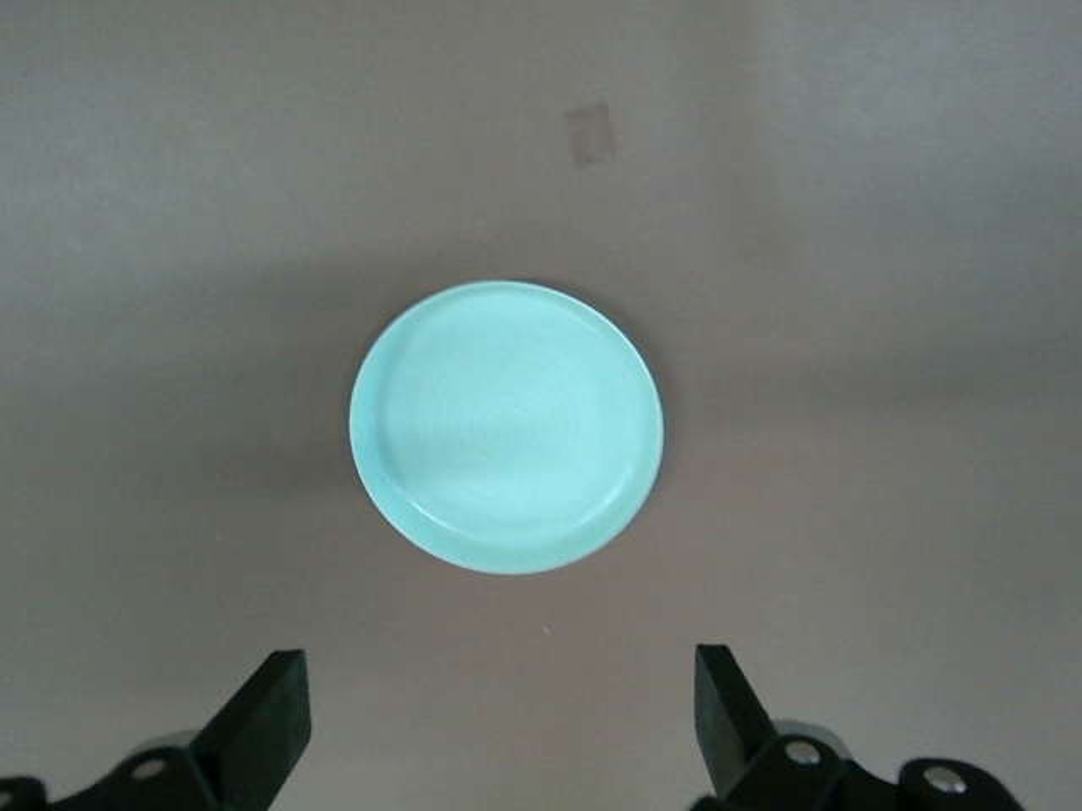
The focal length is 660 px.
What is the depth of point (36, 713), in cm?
48.5
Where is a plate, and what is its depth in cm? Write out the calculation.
Position in the image: (504, 406)
Opposite edges: (397, 318), (615, 536)
Apparent size = √((615 − 397)² + (536 − 318)²) = 308 px
True size ≈ 18.8 cm
Depth = focal length × true size / apparent size = 660 × 18.8 / 308 = 40.3 cm
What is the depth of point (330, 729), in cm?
48.6
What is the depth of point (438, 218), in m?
0.362
